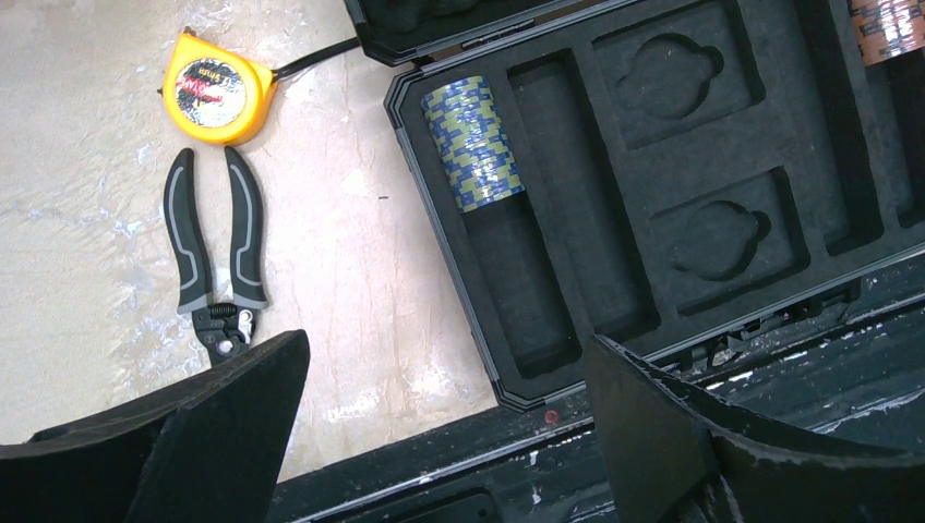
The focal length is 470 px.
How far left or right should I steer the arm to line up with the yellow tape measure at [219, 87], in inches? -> 5.6 in left.
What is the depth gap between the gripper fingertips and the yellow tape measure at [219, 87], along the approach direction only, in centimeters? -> 18.4 cm.
